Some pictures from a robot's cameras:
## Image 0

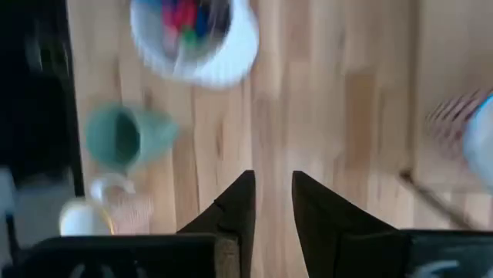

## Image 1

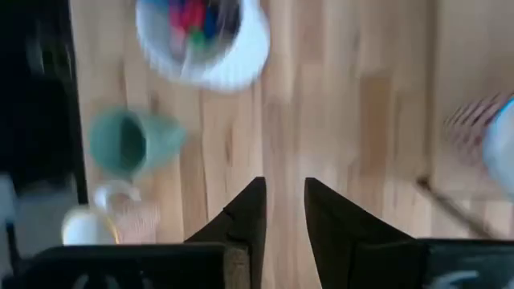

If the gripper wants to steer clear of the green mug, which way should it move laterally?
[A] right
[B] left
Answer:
A
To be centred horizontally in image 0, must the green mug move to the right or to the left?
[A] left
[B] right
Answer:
B
